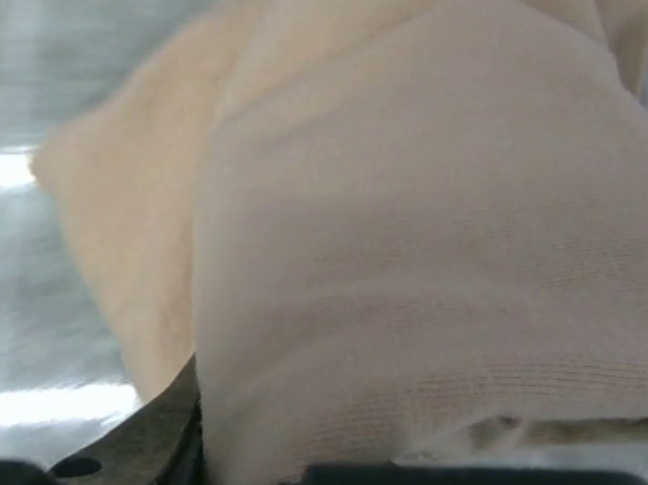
Depth estimate for point 583,290, please.
(A) 0.051 metres
(B) 0.097 metres
(C) 0.026 metres
(D) 0.014 metres
B
Along the viewing direction, how far away is point 640,89?
(A) 0.536 metres
(B) 0.156 metres
(C) 0.235 metres
(D) 0.355 metres
C
what is distance of point 104,5 to the camera
(A) 0.103 metres
(B) 0.025 metres
(C) 0.210 metres
(D) 0.050 metres
C
point 435,162 or point 46,376 nearer to camera
(A) point 435,162
(B) point 46,376
A
camera to point 395,212 distance pls
(A) 0.106 metres
(B) 0.209 metres
(C) 0.801 metres
(D) 0.409 metres
A
the depth at point 89,194?
(A) 0.654 metres
(B) 0.126 metres
(C) 0.219 metres
(D) 0.378 metres
C
Please give distance of point 435,162 from point 46,376.
(A) 0.101 metres
(B) 0.186 metres
B
